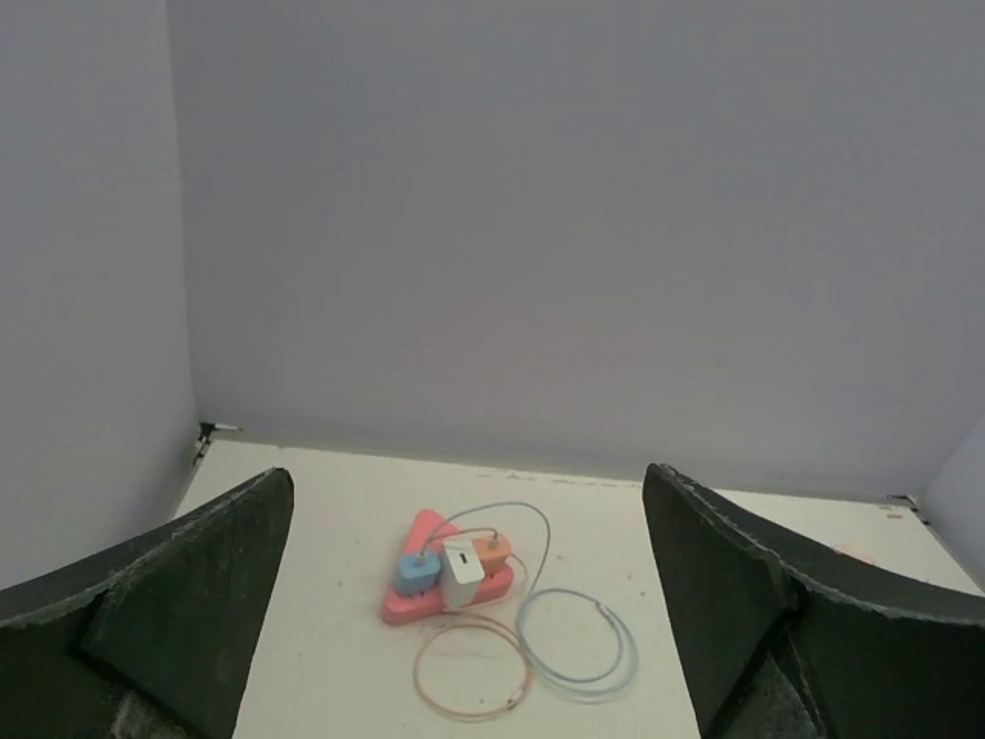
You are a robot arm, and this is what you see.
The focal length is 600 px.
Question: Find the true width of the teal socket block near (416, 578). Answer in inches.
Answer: Maybe 1.8 inches.

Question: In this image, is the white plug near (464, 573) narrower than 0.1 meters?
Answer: yep

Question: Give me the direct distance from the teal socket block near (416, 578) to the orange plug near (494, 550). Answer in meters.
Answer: Best guess: 0.092 meters.

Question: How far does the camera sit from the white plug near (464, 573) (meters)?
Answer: Around 0.605 meters.

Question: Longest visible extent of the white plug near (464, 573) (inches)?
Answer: It's about 2.6 inches long.

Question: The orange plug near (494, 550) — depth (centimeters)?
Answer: Looks like 65.1 centimeters.

